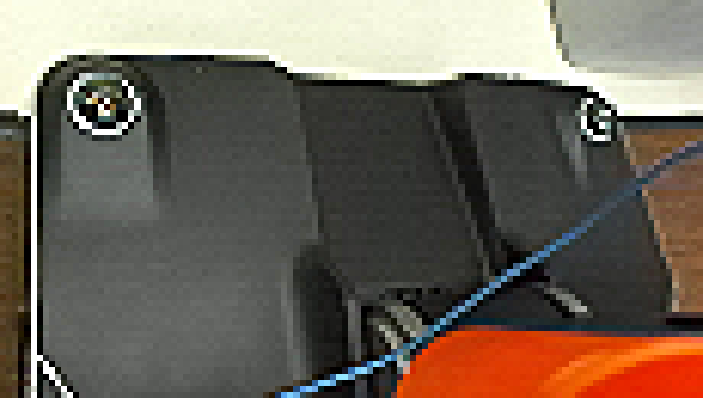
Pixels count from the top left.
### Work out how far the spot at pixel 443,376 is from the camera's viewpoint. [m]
Close to 0.152m.

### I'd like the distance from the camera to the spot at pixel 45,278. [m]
Approximately 0.393m.

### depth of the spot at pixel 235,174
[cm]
Close to 47.2cm.

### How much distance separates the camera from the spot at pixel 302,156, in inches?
I'd estimate 19.7in.

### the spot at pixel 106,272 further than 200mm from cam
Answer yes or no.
yes

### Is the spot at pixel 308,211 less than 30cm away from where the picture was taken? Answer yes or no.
no

